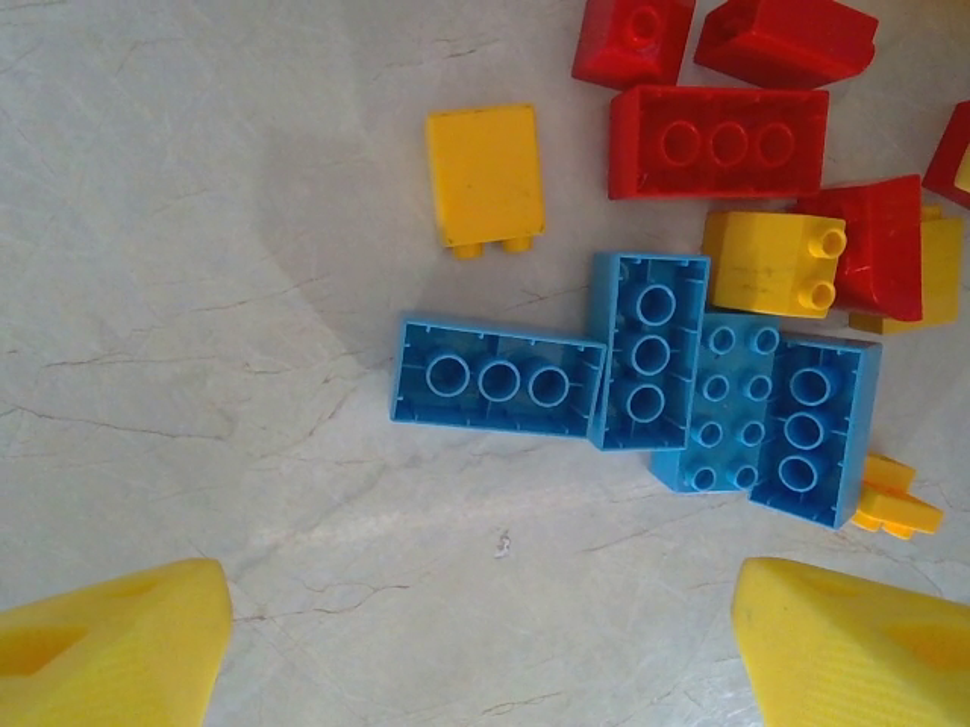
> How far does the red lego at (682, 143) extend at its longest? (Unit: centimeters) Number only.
6.7
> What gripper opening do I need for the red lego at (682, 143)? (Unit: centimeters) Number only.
3.1
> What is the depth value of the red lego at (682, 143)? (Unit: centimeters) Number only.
17.9
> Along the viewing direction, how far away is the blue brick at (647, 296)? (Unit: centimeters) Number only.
19.3
